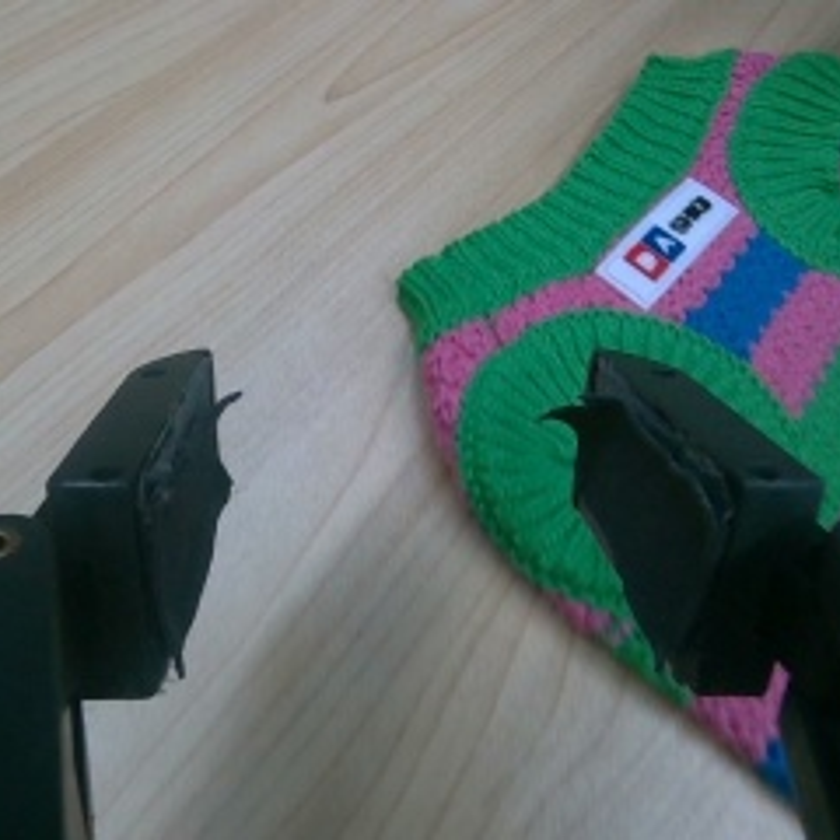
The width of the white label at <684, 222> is 16 mm.
